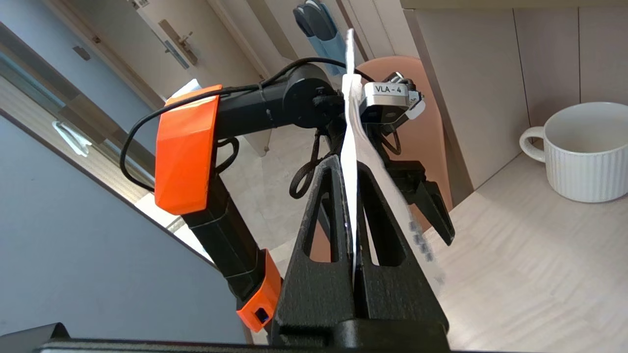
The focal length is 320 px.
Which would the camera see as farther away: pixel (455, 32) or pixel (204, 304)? pixel (204, 304)
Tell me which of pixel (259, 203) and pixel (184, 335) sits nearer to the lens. pixel (184, 335)
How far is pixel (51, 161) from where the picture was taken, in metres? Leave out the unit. 1.007
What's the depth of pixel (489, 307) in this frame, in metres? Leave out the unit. 0.383
